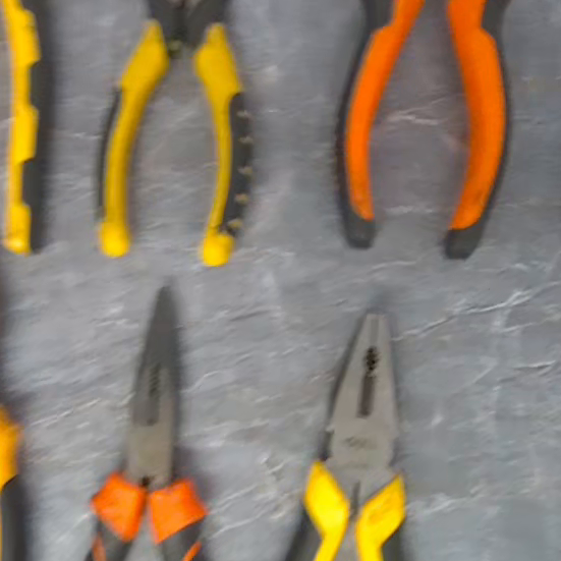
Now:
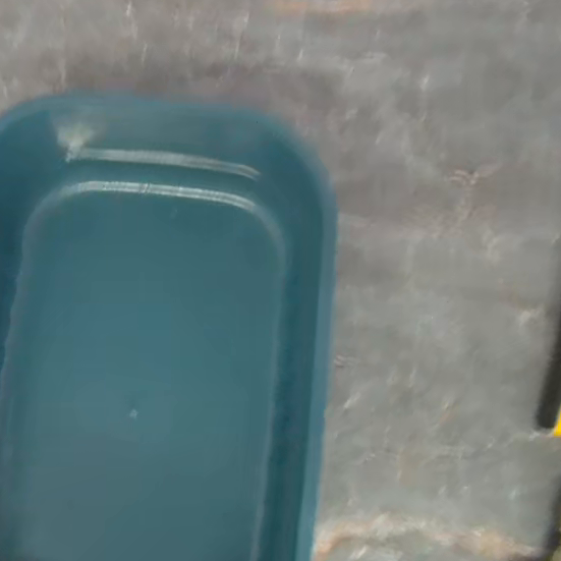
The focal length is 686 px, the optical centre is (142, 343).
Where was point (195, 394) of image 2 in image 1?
out of view
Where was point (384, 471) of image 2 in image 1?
out of view
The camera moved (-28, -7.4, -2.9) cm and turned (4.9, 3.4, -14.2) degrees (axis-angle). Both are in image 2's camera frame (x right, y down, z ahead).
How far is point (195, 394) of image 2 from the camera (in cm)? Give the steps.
Same point in image 1: out of view, so can't triangulate
Estimated depth ≈ 33.3 cm
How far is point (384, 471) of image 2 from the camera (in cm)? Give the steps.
Same point in image 1: out of view, so can't triangulate
Estimated depth ≈ 32.2 cm
